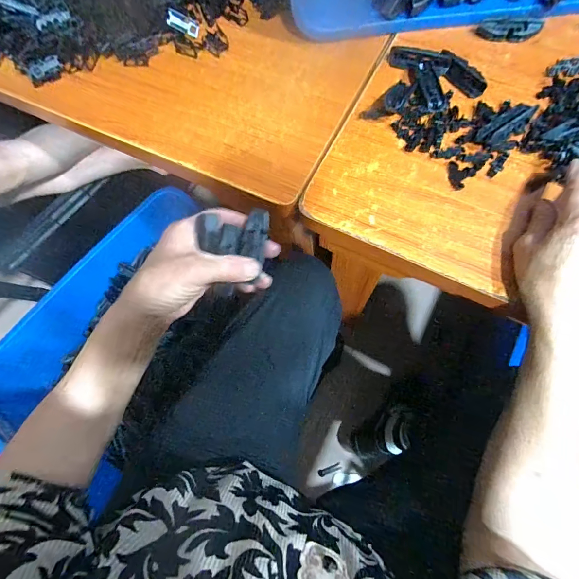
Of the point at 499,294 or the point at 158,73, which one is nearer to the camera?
the point at 499,294

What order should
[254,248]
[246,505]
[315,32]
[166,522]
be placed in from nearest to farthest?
[166,522] < [246,505] < [254,248] < [315,32]

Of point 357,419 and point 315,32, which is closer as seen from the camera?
point 315,32

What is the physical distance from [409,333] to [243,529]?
2.536ft

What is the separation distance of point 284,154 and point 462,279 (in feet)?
0.794

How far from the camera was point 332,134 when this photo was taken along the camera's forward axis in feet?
1.327

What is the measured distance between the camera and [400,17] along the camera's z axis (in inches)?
16.82

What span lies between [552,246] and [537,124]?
0.183 m

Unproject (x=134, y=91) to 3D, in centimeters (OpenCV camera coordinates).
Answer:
(-21.8, -27.9, 47.3)

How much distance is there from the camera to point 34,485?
0.923 feet

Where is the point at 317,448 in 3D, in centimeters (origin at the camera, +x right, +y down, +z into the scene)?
(7.1, 40.5, 86.8)

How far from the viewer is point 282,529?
0.850ft

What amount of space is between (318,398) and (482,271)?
2.172 feet

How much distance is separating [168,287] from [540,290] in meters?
0.319

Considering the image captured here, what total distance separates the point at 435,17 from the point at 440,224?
0.297 m

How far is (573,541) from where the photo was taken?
0.891 feet

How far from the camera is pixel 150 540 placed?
22.4 cm

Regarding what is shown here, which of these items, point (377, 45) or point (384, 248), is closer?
point (384, 248)

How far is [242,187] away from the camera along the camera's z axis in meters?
0.393

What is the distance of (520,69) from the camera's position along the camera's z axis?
16.26 inches

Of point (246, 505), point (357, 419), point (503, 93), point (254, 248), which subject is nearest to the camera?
point (246, 505)

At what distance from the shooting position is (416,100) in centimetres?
40.0

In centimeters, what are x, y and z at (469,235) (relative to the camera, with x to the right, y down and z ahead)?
(18.7, -5.6, 35.2)
